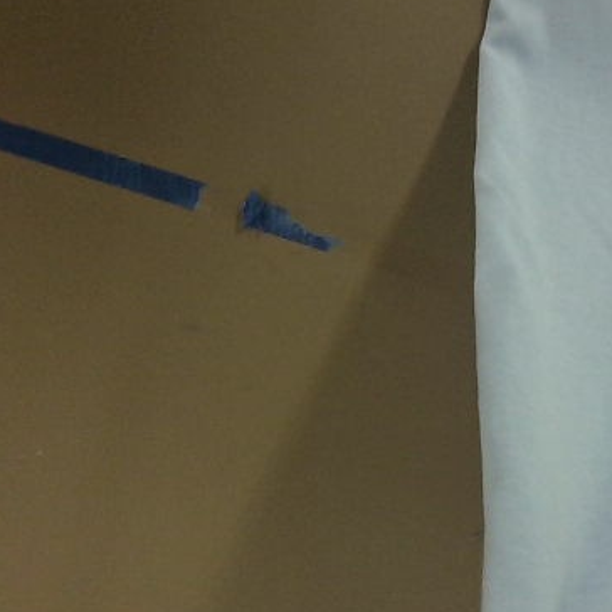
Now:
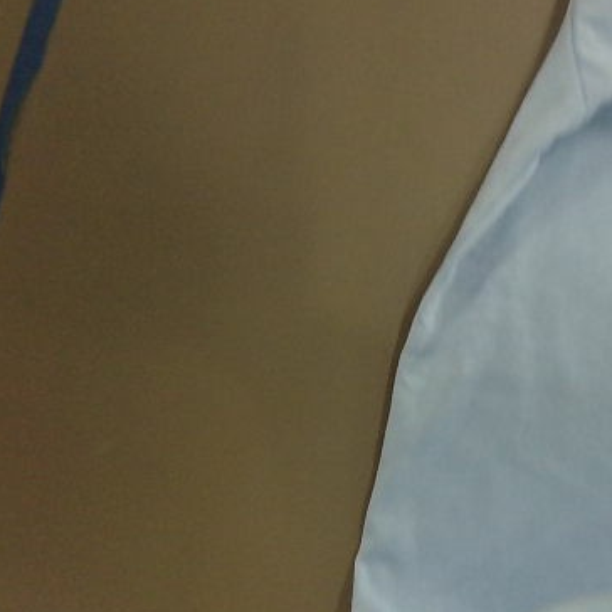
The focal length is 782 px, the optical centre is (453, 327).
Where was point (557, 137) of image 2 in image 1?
out of view
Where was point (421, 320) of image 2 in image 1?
out of view
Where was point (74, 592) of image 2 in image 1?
[158, 112]
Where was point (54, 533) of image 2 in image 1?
[133, 42]
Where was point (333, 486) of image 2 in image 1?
[447, 4]
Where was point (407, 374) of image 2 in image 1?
out of view
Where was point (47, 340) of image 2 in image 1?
out of view
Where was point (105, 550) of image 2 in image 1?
[190, 65]
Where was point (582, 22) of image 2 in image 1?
out of view
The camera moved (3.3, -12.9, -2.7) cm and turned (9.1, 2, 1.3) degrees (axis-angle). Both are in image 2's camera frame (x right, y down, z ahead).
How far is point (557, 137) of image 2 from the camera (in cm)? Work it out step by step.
Same point in image 1: out of view, so can't triangulate
Depth by eye ≈ 31.5 cm
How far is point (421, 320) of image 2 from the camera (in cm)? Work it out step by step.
Same point in image 1: out of view, so can't triangulate
Depth by eye ≈ 31.1 cm
